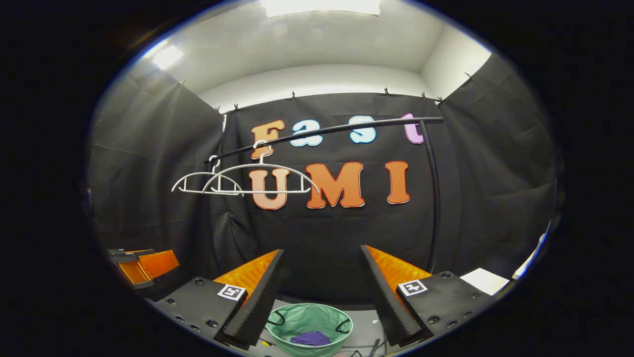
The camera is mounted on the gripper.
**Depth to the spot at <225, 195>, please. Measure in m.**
It's roughly 1.160 metres from the lens.

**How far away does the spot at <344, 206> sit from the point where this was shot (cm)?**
About 101.0 centimetres.

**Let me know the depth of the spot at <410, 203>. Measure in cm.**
Depth: 94.6 centimetres.

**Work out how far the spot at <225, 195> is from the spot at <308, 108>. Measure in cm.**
It comes to 104.4 centimetres.

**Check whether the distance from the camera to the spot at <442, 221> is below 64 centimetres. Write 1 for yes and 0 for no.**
0

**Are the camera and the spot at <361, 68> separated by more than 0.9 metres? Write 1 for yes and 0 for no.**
1

